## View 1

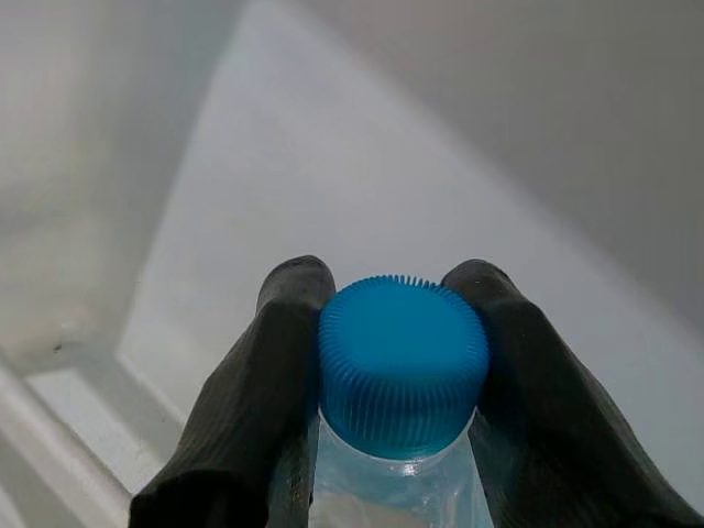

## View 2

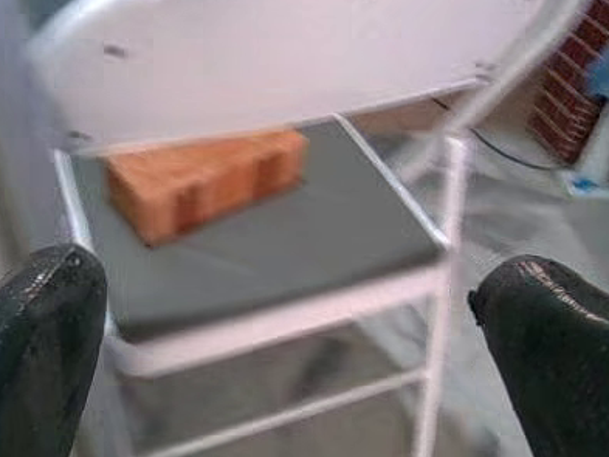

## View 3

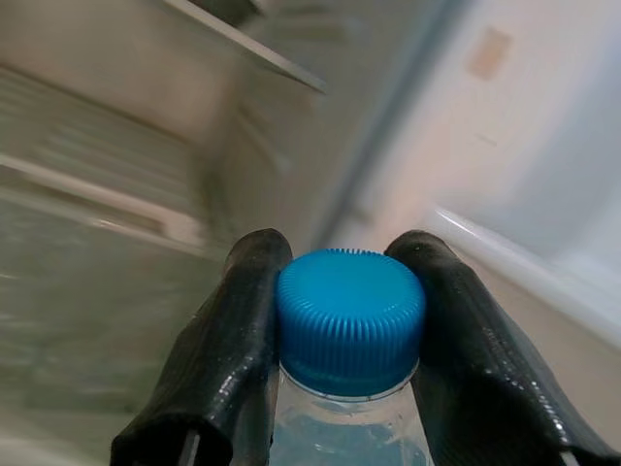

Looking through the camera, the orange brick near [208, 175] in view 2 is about 610 millimetres away.
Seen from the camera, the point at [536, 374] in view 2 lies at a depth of 88 millimetres.
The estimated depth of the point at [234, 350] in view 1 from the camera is 67 millimetres.
